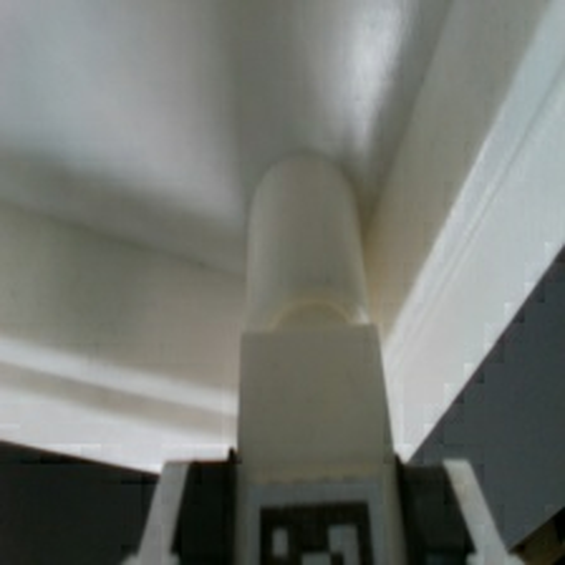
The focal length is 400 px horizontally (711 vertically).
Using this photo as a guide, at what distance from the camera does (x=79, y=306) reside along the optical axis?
104mm

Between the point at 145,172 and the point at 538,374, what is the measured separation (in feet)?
0.52

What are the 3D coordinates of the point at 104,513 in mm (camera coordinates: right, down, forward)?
(-100, 73, 221)

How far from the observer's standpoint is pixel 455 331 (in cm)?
10.0

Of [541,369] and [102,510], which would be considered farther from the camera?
[102,510]

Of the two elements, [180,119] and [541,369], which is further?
[541,369]

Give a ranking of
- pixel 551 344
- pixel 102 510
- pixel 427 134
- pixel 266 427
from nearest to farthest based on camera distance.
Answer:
pixel 266 427
pixel 427 134
pixel 551 344
pixel 102 510

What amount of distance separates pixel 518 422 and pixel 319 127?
5.48 inches

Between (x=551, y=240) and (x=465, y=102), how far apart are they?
26 mm

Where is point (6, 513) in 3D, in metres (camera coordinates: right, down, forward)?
(-0.156, 0.074, 0.221)

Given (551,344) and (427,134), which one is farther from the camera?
(551,344)

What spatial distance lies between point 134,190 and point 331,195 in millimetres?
55

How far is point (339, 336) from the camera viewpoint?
0.240ft

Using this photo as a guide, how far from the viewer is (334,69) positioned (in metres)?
0.10

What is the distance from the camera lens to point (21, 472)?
198 millimetres

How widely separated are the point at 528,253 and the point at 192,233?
8.6cm

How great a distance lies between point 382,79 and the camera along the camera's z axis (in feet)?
0.32

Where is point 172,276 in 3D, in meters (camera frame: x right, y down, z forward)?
(-0.033, 0.000, 0.116)

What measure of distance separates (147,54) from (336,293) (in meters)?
0.06

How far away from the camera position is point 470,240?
0.09 metres

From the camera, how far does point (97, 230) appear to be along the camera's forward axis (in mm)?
113

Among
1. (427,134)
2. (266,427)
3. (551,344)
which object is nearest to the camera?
(266,427)

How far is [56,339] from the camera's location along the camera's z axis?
0.10m
